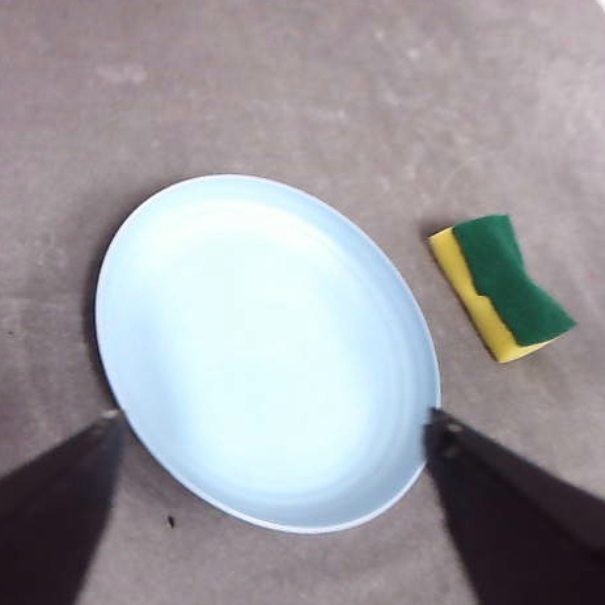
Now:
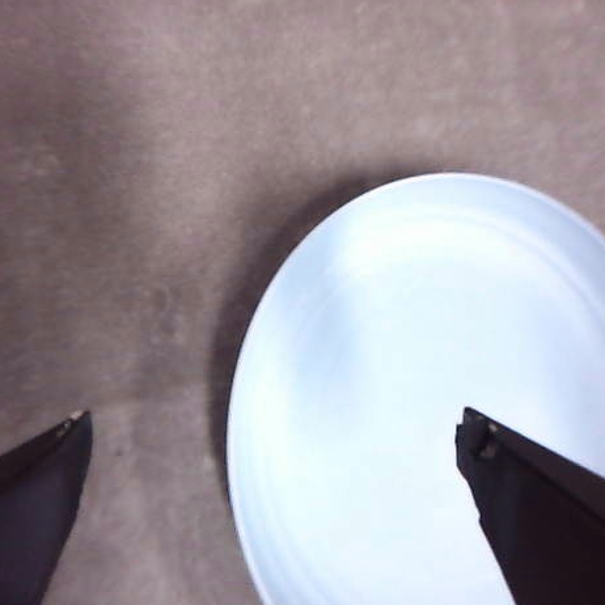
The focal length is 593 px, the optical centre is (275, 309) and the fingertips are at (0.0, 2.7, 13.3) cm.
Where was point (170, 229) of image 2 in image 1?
[56, 198]
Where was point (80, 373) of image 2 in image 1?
out of view
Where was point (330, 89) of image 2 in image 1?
[172, 135]
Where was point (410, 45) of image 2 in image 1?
[227, 119]
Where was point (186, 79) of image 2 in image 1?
[70, 115]
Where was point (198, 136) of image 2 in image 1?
[77, 149]
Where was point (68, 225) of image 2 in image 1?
out of view
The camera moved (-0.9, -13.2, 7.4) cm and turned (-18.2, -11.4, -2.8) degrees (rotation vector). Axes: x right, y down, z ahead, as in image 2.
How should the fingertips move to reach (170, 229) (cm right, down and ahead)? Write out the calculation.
Match in image 1: (56, 198)
Lens distortion: small
With the camera's turn undone = (56, 198) rotated by (18.2, 11.4, 2.8) degrees = (176, -14)
Shift in y = -14 - 229 = -243 px
Pixels from centre = -14 - 309 = -323 px
Depth = (focal length · move down - pixels from centre · move ahead) / shift = (593 · (-13.2) - (-323) · 7.4) / (-243) = (-7827.6 - (-2390.2)) / (-243) = -5437.4 / (-243) = 22.4 cm
Right of the camera = (x - centre x) · depth / focal length = (170 - 275) · 22.4 / 593 = -4.0 cm
Down from the camera = (y - centre y) · depth / focal length = (229 - 309) · 22.4 / 593 = -3.0 cm
Offset = (right, down, depth) - fingertips = (-4.0, -3.0, 22.4) - (0.0, 2.7, 13.3) = (-4.0, -5.7, 9.1) cm
If I closed now, would that point be between the fingertips? no
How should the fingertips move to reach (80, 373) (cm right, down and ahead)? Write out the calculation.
Match in image 1: out of view, so can't triangulate
Depth by eye ≈ 20.6 cm
Right of the camera = (x - centre x) · depth / focal length = (80 - 275) · 20.6 / 593 = -6.8 cm
Down from the camera = (y - centre y) · depth / focal length = (373 - 309) · 20.6 / 593 = 2.2 cm
Offset = (right, down, depth) - fingertips = (-6.8, 2.2, 20.6) - (0.0, 2.7, 13.3) = (-6.8, -0.5, 7.3) cm
If I closed now, would that point be between the fingertips? no
